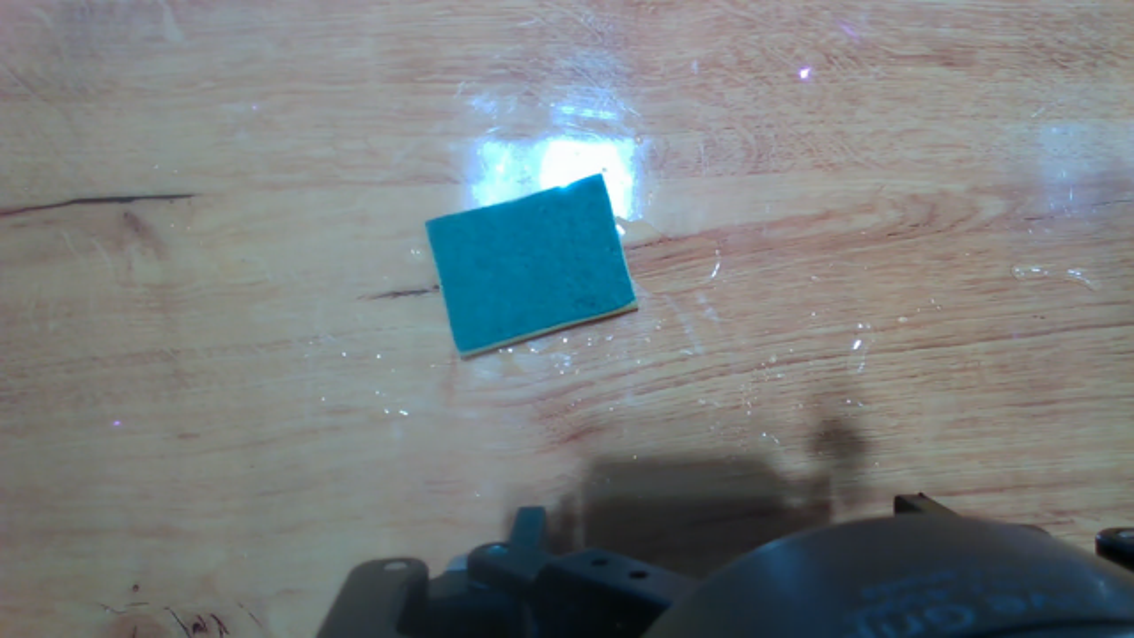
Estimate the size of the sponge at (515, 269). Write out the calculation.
Physical size ≈ 9.2 cm
Opposite edges: (442, 290), (618, 242)
Size in the image = sqrt((618 - 442)^2 + (290 - 242)^2) = 182 px
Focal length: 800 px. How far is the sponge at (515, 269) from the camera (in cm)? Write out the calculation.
Depth = focal length * physical size / size in the image = 800 * 9.2 / 182 = 40.4 cm
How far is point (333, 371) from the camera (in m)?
0.428
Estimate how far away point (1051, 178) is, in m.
0.424
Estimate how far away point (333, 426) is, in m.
0.429
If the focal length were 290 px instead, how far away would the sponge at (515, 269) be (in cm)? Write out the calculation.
Depth = focal length * physical size / size in the image = 290 * 9.2 / 182 = 14.7 cm
